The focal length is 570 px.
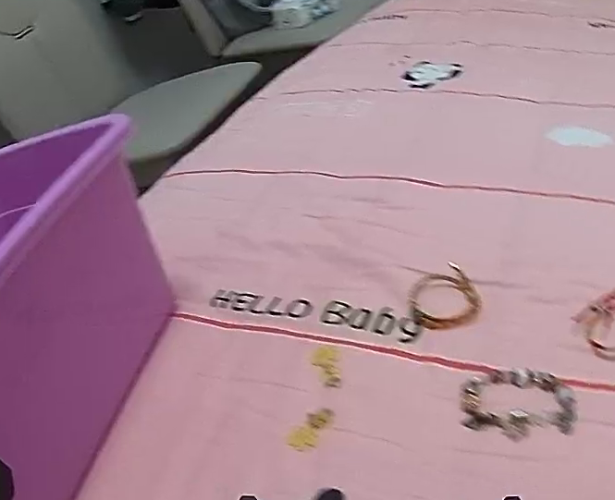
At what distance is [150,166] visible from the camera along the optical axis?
1.013 metres

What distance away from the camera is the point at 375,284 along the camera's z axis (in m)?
0.475

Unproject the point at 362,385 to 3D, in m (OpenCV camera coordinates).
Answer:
(0.038, 0.096, 0.392)

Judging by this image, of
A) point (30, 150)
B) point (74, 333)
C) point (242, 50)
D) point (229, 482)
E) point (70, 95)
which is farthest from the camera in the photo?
point (242, 50)

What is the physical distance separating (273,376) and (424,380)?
11.5 centimetres

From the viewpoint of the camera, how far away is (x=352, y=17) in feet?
4.582

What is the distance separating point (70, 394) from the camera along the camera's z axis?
1.247ft

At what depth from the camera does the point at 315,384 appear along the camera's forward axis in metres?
0.403

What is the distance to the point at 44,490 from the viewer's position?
0.348 meters

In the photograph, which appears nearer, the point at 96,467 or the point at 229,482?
the point at 229,482

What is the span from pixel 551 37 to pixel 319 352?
32.94 inches

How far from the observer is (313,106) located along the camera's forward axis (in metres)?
0.846

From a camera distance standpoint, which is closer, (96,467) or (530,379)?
(530,379)

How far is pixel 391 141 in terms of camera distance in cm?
69.0

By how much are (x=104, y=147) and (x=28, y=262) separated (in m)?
0.105

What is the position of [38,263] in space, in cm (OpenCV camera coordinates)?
(-17.7, 0.1, 34.8)

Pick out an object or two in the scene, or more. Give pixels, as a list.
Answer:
- beaded bracelet (518, 404)
- tan cord bracelet (444, 299)

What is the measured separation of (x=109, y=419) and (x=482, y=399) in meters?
0.287
